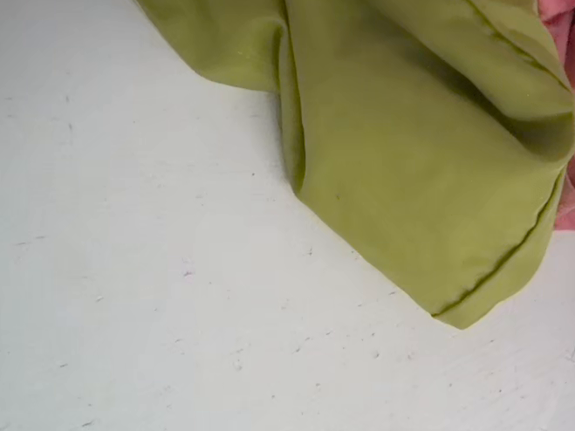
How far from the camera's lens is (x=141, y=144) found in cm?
22.2

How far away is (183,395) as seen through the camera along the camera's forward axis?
0.739 ft

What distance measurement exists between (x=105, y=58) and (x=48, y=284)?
0.073 metres

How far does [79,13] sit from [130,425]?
0.131 metres

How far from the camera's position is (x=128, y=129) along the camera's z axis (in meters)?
0.220

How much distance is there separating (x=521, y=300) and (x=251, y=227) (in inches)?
6.50

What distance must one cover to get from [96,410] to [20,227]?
0.199 ft

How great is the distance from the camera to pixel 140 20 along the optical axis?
0.223 metres

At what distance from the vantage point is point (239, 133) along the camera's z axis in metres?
0.238

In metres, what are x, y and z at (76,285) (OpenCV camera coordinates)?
(-0.065, 0.021, 0.211)

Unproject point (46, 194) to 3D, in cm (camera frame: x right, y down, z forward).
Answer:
(-7.3, -0.7, 20.8)

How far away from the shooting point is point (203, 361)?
9.01 inches

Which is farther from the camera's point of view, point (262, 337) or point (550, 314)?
point (550, 314)

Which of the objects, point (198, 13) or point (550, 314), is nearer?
point (198, 13)

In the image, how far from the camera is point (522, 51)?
0.639 ft

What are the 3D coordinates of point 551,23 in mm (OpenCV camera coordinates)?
(121, -83, 248)

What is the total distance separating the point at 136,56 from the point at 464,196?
125 mm

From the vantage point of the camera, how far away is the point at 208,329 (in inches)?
9.06

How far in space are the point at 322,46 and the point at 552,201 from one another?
0.321 ft

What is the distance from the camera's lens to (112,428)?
215mm
